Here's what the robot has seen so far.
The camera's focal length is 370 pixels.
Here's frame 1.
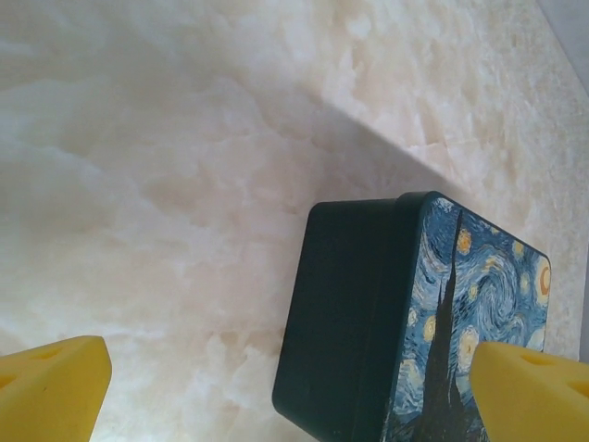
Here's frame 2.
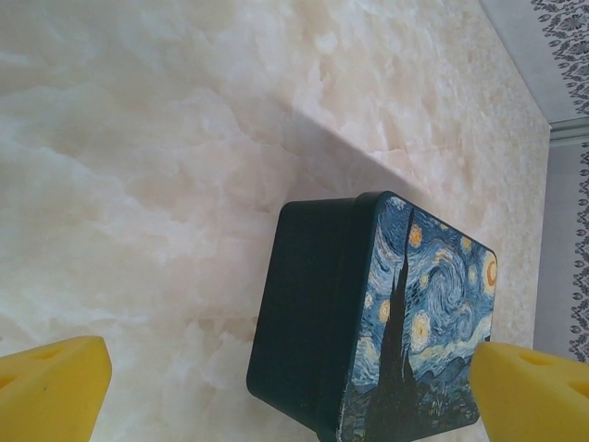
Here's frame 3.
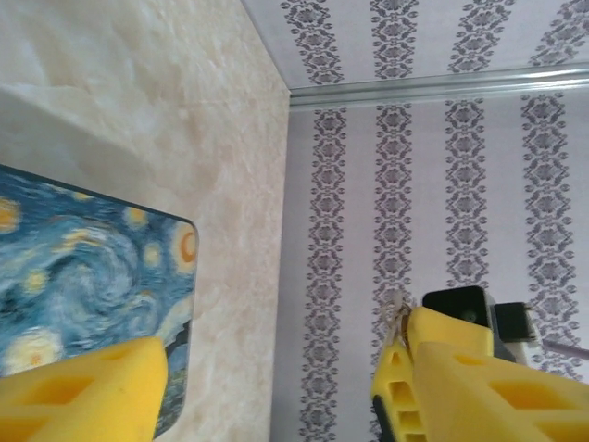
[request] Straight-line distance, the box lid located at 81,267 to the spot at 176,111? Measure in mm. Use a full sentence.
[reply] Measured in 3D, the distance from the box lid located at 81,267 to the spot at 176,111 is 237 mm.
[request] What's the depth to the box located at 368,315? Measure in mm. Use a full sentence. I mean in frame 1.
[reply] In camera coordinates, the box located at 368,315 has a depth of 162 mm.
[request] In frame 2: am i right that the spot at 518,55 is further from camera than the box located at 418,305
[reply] Yes.
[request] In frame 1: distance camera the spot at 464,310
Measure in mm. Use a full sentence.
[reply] The depth of the spot at 464,310 is 180 mm.
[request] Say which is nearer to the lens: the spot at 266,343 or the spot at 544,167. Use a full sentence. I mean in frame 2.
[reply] Of the spot at 266,343 and the spot at 544,167, nearest the camera position is the spot at 266,343.
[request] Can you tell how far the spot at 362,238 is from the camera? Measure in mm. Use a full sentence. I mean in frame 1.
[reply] The z-distance from the camera to the spot at 362,238 is 178 mm.
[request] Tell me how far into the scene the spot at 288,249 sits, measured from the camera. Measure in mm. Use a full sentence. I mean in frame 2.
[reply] The photo places the spot at 288,249 at a depth of 220 mm.
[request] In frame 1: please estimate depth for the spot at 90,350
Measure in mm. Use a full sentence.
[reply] Looking through the camera, the spot at 90,350 is about 85 mm away.
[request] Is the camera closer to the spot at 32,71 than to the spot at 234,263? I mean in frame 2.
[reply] Yes.
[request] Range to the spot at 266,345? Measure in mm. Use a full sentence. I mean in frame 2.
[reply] The z-distance from the camera to the spot at 266,345 is 210 mm.
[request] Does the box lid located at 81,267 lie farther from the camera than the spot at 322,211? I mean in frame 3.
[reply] No.
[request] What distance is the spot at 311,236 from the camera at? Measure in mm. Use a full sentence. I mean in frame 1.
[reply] The z-distance from the camera to the spot at 311,236 is 208 mm.
